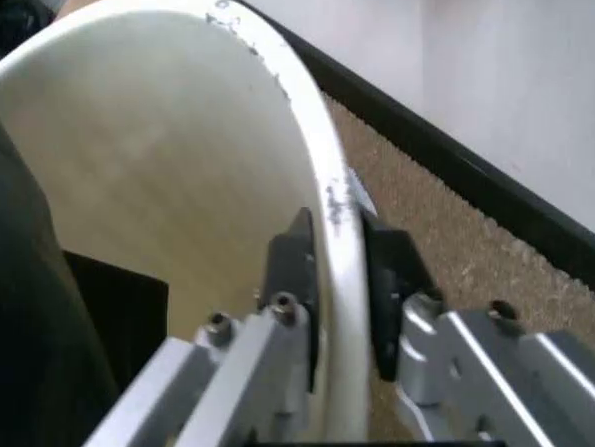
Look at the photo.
- What's the camera depth reading for point column 262, row 42?
A) 14.0 cm
B) 22.3 cm
- A) 14.0 cm
- I'd like the distance from the camera to point column 420, row 56.
A) 62.2 cm
B) 30.5 cm
C) 127.1 cm
- B) 30.5 cm
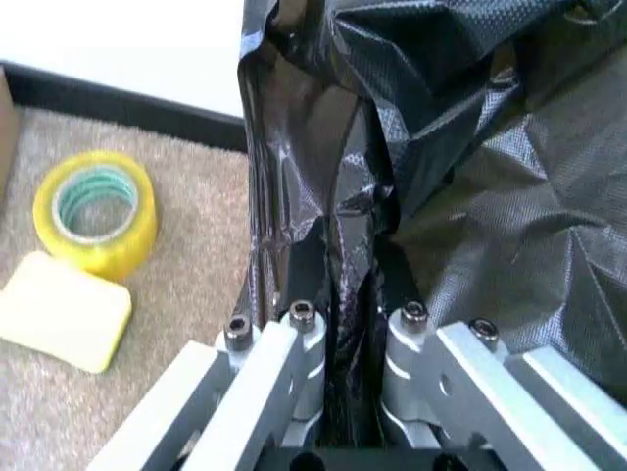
- What's the camera depth reading for point column 222, row 192?
A) 47.2 cm
B) 99.6 cm
- A) 47.2 cm
- I'd like the distance from the camera to point column 172, row 302.
A) 39.3 cm
B) 81.6 cm
- A) 39.3 cm
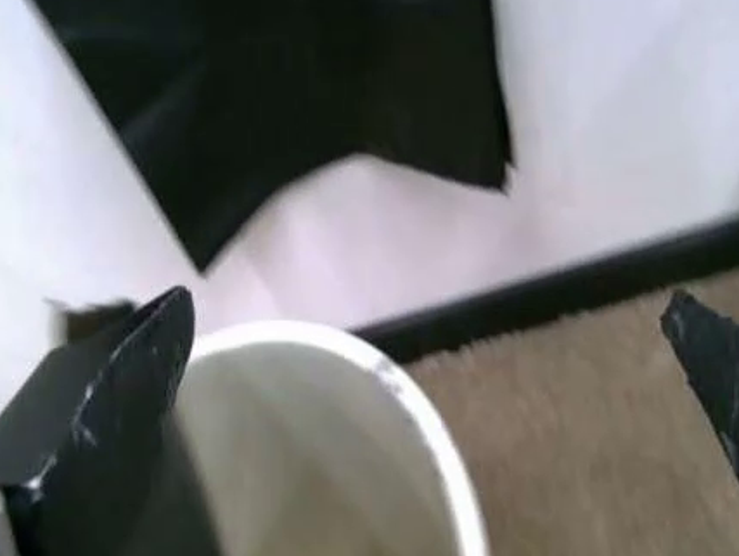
- What's the camera depth reading for point column 85, row 234?
A) 33.1 cm
B) 52.7 cm
- B) 52.7 cm
- I'd like the distance from the camera to point column 518, row 475.
A) 11.6 cm
B) 107.2 cm
C) 24.4 cm
D) 51.1 cm
- D) 51.1 cm
